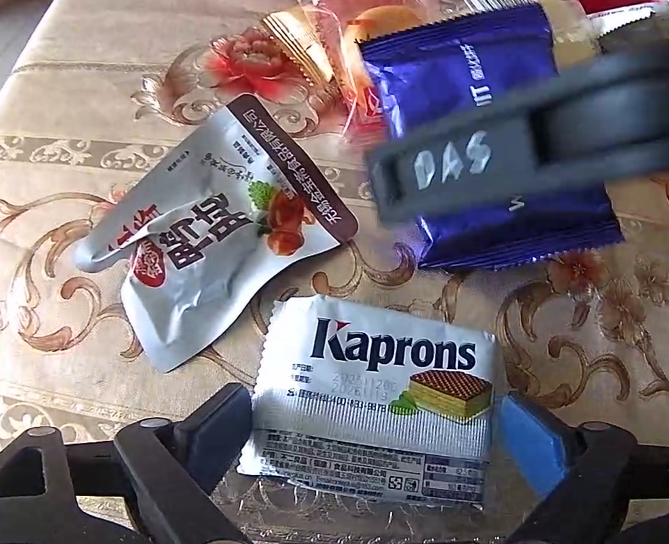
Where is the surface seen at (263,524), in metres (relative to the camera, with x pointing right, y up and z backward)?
(-0.023, -0.076, -0.143)

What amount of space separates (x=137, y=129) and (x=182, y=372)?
4.21 inches

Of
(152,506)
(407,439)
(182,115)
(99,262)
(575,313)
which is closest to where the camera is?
(152,506)

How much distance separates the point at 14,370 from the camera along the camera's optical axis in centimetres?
15.5

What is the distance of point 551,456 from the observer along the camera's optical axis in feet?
0.334

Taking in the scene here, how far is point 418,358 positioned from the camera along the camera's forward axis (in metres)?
0.148

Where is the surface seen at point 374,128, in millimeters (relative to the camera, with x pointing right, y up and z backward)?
(16, 61, -214)

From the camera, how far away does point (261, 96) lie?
0.219m

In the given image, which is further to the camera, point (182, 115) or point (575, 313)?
point (182, 115)

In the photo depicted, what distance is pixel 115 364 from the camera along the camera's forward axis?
16.1 centimetres

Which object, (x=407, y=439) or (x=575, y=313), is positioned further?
(x=575, y=313)

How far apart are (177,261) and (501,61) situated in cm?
13.7

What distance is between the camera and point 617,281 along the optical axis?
0.197 metres

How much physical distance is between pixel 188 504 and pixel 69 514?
19mm

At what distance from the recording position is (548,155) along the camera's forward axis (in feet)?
0.280

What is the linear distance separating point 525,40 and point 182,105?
14.5 centimetres

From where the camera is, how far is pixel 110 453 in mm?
92

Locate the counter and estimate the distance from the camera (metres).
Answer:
[56, 242], 0.178 metres

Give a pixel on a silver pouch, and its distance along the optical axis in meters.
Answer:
(216,235), 0.170 meters
